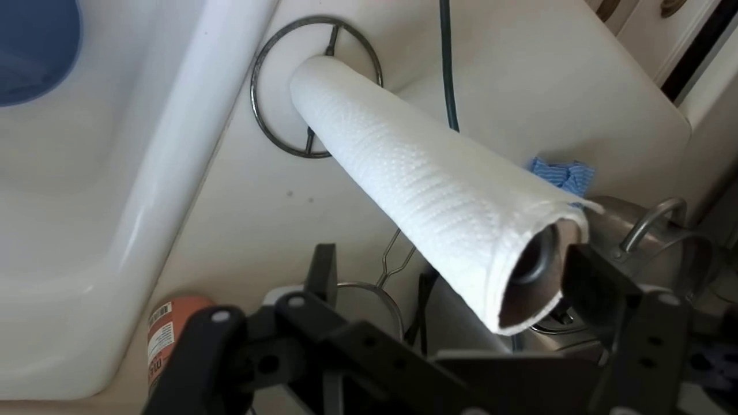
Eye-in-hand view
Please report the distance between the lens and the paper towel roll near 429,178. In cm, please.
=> Approx. 19.6 centimeters.
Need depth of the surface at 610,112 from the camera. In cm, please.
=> Approx. 57.8 centimeters.
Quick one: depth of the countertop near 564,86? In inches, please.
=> Approx. 20.2 inches.
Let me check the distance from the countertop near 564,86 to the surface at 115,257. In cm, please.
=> Approx. 51.8 centimeters.
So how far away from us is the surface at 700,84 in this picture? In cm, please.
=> Approx. 70.1 centimeters.
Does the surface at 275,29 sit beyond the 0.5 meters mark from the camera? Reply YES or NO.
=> NO.
